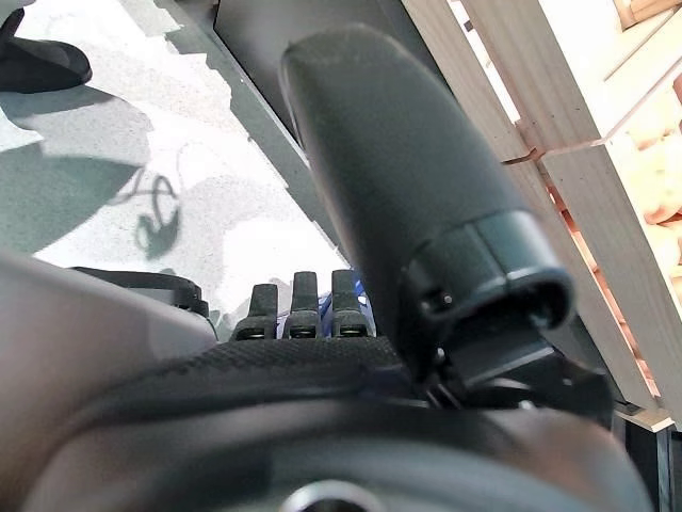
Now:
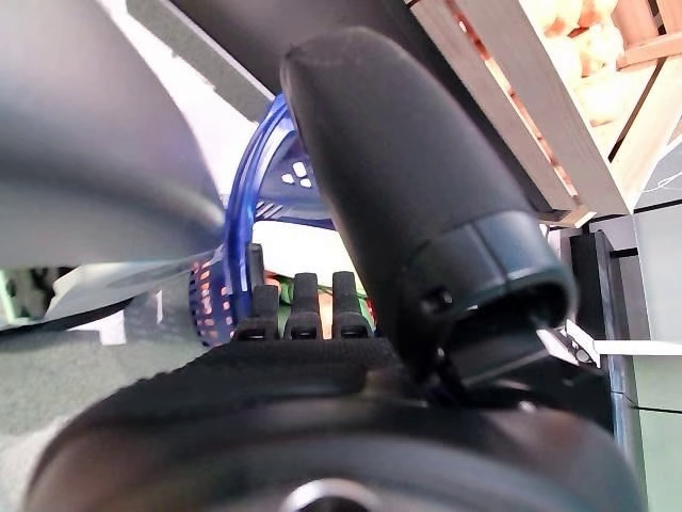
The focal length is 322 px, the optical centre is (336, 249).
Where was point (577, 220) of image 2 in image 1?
[654, 423]
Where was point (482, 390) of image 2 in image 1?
on the gripper
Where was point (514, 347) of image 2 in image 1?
on the gripper
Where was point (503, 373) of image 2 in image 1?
on the gripper
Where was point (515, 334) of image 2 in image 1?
on the gripper
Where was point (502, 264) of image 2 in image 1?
on the gripper
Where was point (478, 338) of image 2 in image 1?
on the gripper
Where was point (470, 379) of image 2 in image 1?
on the gripper
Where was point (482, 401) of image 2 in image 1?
on the gripper
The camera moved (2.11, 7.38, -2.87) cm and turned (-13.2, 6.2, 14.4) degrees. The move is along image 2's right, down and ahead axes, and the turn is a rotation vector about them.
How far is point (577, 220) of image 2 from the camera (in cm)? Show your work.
In image 1: (654, 423)
Lens distortion: too large to triangulate
Depth ≈ 58.3 cm
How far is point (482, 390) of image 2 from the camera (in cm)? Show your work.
In image 1: it moves with the camera, so can't triangulate
Depth ≈ 5.7 cm
